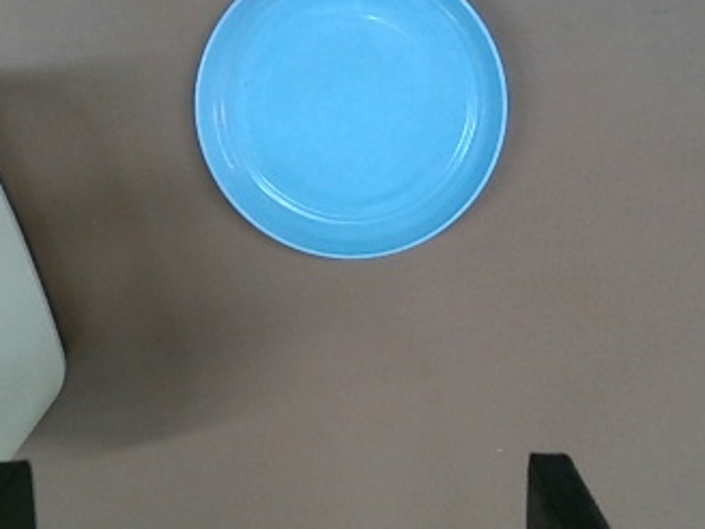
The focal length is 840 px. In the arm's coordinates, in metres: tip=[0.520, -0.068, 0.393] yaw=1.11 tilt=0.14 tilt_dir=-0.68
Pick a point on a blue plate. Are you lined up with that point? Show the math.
Blue plate: at (349, 91)
Going straight down, the gripper lands at: (341, 120)
Gap right in the picture ≈ 0.005 m
Gap up in the picture ≈ 0.019 m
Picture right, in the arm's axes = (cos(yaw), sin(yaw)) = (cos(1.11), sin(1.11)) = (0.445, 0.896)
Picture up, in the arm's axes = (-sin(yaw), cos(yaw)) = (-0.896, 0.445)
Move = gap right × picture right + gap up × picture up = 0.005 × (0.445, 0.896) + 0.019 × (-0.896, 0.445) = (-0.015, 0.013) m
Goal = tip + move = (0.520, -0.068) + (-0.015, 0.013) = (0.505, -0.055) m
Length of the move = √((-0.015)² + 0.013²) = 0.01985 m
Lined up (within 0.02 m)? 0.01985 < 0.02, so yes
